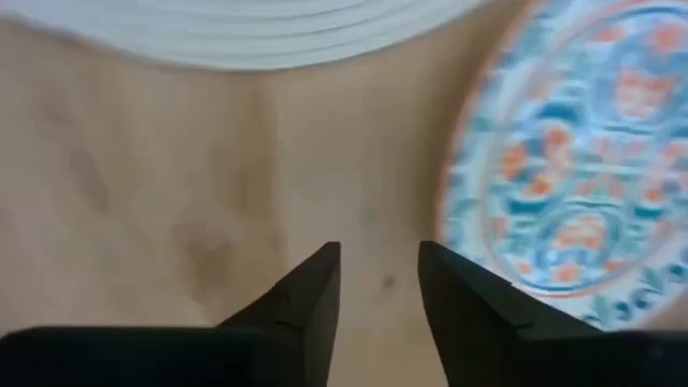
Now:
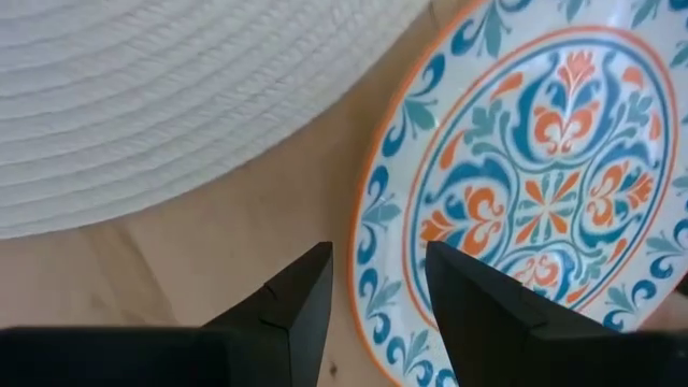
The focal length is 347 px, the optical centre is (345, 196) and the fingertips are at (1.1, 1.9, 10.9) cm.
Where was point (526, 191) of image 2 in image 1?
[596, 146]
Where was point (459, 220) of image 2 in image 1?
[536, 156]
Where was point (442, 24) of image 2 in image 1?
out of view
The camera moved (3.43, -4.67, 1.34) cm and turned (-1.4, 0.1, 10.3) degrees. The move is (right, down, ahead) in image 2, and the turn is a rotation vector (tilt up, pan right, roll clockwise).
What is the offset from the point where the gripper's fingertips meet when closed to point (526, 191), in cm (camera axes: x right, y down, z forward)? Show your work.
Match in image 1: (596, 146)
Lens distortion: small
With the camera's turn undone = (596, 146) rotated by (1.4, -0.1, -10.3) degrees = (583, 93)
Parallax in y = 93 − 191 = -98 px
Pixels from centre = 93 − 196 = -103 px
Depth = (focal length × move down − pixels from centre × move ahead) / parallax = (347 × (-4.67) − (-103) × 1.34) / (-98) = (-1620.49 − (-138.02)) / (-98) = -1482.47 / (-98) = 15.1 cm
Right of the camera = (x − centre x) × depth / focal length = (526 − 345) × 15.1 / 347 = 7.9 cm
Down from the camera = (y − centre y) × depth / focal length = (191 − 196) × 15.1 / 347 = -0.2 cm
From the fingertips = (right, down, depth) − fingertips = (7.9, -0.2, 15.1) − (1.1, 1.9, 10.9) = (6.8, -2.1, 4.2) cm
Would closing now pinch that exact spot? no
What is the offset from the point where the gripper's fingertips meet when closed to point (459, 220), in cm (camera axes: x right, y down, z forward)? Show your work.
Match in image 1: (536, 156)
Lens distortion: small
With the camera's turn undone = (536, 156) rotated by (1.4, -0.1, -10.3) degrees = (525, 114)
Parallax in y = 114 − 220 = -106 px
Pixels from centre = 114 − 196 = -82 px
Depth = (focal length × move down − pixels from centre × move ahead) / parallax = (347 × (-4.67) − (-82) × 1.34) / (-106) = (-1620.49 − (-109.88)) / (-106) = -1510.61 / (-106) = 14.3 cm
Right of the camera = (x − centre x) × depth / focal length = (459 − 345) × 14.3 / 347 = 4.7 cm
Down from the camera = (y − centre y) × depth / focal length = (220 − 196) × 14.3 / 347 = 1.0 cm
From the fingertips = (right, down, depth) − fingertips = (4.7, 1.0, 14.3) − (1.1, 1.9, 10.9) = (3.6, -0.9, 3.4) cm
Would closing now pinch that exact spot? no
